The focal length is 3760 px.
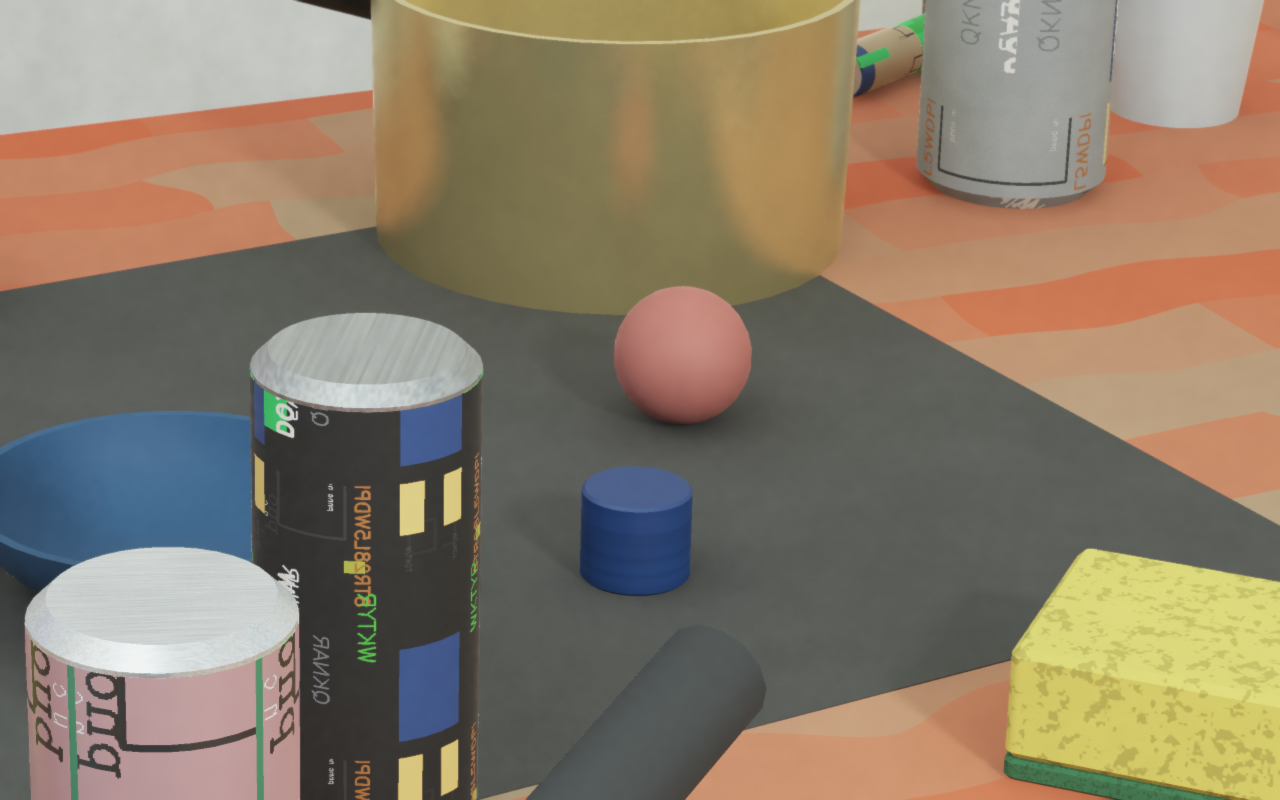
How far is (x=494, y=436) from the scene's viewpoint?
45.61 inches

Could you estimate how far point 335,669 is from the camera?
0.859 meters

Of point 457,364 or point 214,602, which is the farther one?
point 457,364

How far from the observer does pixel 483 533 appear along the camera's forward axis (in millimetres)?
1091

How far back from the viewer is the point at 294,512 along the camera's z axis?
0.848 meters

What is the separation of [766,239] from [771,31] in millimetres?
74

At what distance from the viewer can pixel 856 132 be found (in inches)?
57.17

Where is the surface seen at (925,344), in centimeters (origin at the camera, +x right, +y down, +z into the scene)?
(9.4, -1.8, 124.2)

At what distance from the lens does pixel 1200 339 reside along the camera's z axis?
125.5 centimetres

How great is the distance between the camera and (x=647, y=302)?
3.802 ft

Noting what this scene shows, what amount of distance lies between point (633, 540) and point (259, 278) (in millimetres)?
280

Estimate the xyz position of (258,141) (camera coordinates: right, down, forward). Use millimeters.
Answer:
(-144, -98, 1421)

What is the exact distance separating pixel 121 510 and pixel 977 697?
25.5 centimetres

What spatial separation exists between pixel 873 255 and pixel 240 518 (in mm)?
325

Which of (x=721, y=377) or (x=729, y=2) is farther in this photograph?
(x=729, y=2)

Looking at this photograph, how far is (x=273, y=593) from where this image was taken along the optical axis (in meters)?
0.735

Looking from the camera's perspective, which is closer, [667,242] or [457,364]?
[457,364]

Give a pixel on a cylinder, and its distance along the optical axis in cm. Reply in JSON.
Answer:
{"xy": [636, 531], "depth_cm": 104.6}
